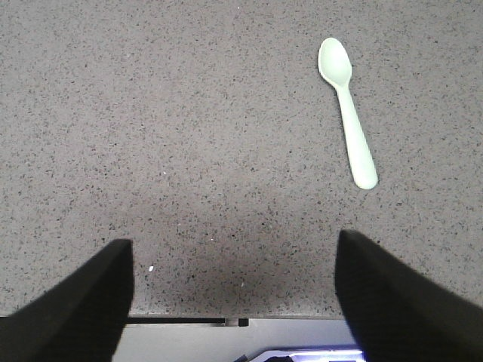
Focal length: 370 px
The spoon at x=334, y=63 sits 30.3 centimetres from the gripper's fingertips.
